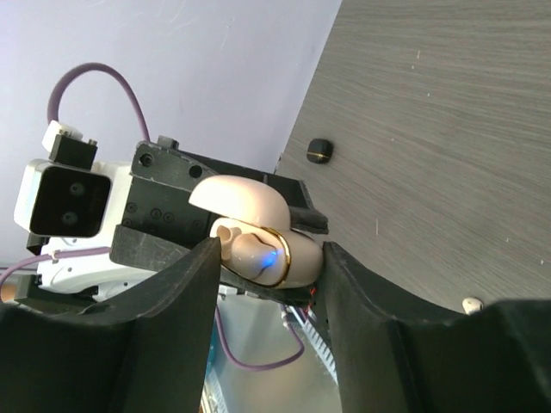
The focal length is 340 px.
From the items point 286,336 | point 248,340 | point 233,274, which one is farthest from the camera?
point 248,340

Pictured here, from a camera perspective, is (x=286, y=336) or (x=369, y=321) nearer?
(x=369, y=321)

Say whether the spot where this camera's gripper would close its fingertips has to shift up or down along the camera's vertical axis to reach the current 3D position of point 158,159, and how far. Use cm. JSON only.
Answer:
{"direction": "up", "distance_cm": 4.4}

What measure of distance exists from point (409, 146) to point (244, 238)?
1.252ft

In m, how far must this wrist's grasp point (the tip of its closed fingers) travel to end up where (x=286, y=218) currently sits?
0.03

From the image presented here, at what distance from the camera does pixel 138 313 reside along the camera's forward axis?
67mm

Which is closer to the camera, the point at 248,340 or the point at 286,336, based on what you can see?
the point at 286,336

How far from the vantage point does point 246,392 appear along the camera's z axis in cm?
71.0

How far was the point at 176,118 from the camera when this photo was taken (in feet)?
2.21

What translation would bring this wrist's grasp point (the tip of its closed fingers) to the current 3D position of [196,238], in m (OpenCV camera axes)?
(-0.047, 0.002, 0.059)

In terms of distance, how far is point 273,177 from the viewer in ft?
0.69

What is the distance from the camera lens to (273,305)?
0.67 metres

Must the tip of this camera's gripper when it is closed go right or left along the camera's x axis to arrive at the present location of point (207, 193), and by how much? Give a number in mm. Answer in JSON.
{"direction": "left", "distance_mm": 24}

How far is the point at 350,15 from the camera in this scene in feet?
1.95

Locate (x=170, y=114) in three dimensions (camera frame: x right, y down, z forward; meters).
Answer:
(-0.212, -0.183, 0.667)

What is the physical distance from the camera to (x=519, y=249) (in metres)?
0.32

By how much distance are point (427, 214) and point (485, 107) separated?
135mm

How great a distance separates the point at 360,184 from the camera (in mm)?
515

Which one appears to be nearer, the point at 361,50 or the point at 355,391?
the point at 355,391

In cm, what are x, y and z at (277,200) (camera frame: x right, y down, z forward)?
(0.0, -0.2, 12.8)

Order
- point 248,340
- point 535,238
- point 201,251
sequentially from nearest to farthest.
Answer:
1. point 201,251
2. point 535,238
3. point 248,340

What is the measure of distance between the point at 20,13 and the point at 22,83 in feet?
0.34

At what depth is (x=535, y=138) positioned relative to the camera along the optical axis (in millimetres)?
324

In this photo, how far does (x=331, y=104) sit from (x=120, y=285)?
44.9 cm

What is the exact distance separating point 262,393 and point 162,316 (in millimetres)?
682

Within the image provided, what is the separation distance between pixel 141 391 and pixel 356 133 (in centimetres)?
51.9

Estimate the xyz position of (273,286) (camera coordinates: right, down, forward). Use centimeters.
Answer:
(-0.1, 3.1, 13.1)
